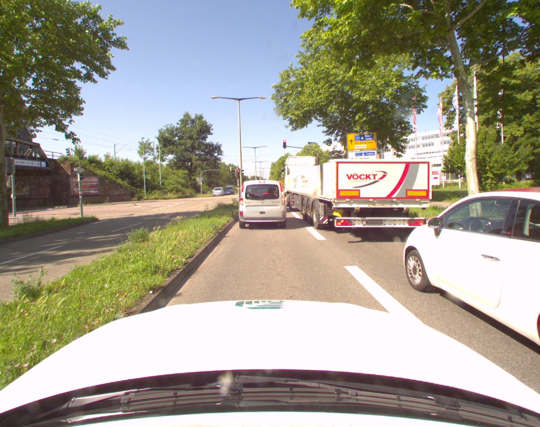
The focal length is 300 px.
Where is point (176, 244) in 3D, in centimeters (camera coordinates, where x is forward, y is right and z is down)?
(655, -207, 66)

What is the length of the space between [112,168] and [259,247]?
4805 cm

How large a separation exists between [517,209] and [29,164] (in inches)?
1867

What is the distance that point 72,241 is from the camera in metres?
10.0

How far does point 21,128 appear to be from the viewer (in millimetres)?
16005

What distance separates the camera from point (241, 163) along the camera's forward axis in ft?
95.4

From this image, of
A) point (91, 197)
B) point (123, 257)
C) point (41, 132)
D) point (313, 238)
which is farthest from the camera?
point (91, 197)

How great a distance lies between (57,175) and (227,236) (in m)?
43.2

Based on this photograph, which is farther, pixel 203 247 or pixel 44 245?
pixel 44 245

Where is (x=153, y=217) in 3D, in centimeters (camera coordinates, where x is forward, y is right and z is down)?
(1809, -718, 23)

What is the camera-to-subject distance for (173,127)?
72.9 m

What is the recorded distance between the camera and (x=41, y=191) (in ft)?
131

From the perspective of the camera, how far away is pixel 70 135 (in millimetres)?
16401

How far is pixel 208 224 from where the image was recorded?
32.0 ft

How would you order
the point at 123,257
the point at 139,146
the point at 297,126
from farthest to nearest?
the point at 139,146
the point at 297,126
the point at 123,257

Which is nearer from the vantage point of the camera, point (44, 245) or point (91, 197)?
point (44, 245)

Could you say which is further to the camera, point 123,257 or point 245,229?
point 245,229

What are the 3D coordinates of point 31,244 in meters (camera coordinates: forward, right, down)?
(9.90, -8.06, 1.03)

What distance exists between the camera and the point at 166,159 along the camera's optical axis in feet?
241

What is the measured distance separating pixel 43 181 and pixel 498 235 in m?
50.3

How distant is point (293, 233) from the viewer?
34.8ft

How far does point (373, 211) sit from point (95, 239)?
9.81 meters

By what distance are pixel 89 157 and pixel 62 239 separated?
42.6 metres
